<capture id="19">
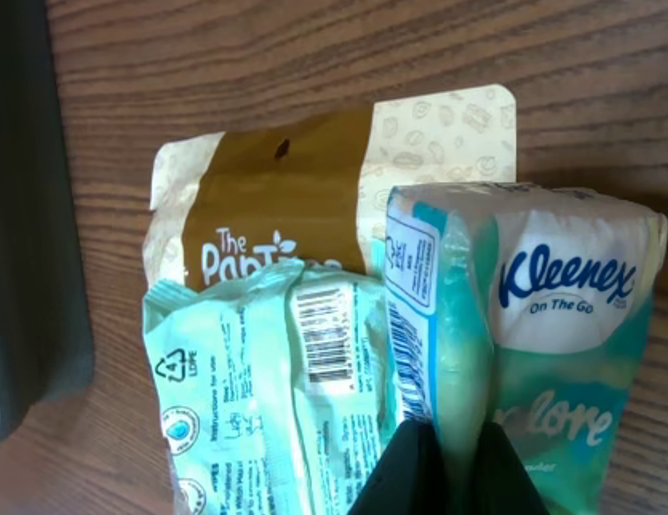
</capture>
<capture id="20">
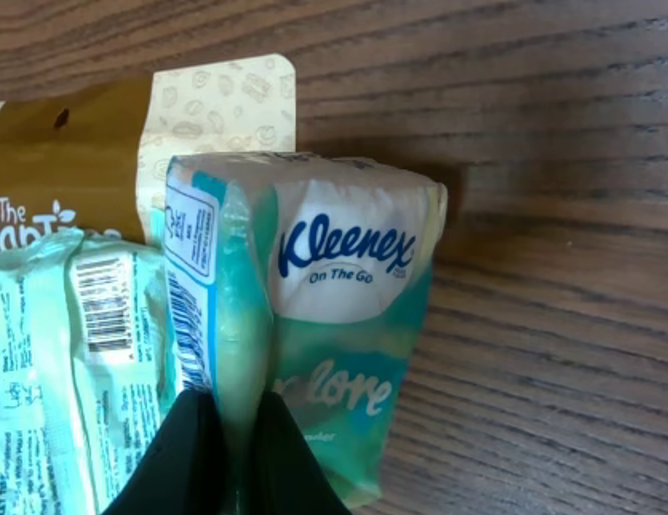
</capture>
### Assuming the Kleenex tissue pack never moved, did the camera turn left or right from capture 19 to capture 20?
Right.

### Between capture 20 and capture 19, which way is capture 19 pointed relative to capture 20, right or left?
Left.

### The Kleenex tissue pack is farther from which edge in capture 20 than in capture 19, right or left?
Right.

